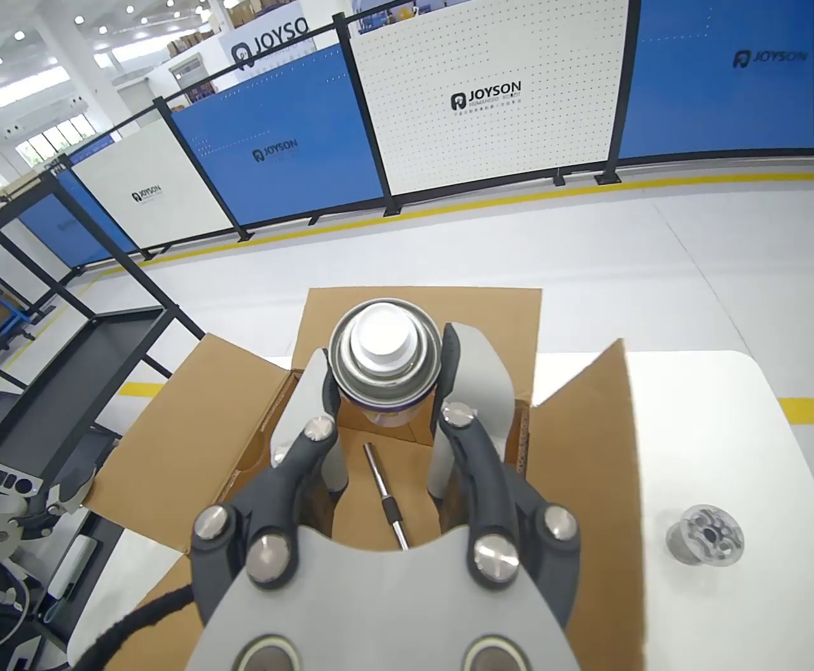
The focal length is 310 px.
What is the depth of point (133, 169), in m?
2.48
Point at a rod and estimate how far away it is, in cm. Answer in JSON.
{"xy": [383, 493], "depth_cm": 42.2}
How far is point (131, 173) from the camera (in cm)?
250.4
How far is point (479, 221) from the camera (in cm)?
199.1
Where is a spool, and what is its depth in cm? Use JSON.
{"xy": [706, 534], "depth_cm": 27.8}
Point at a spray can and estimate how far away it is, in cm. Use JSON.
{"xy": [386, 355], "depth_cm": 10.1}
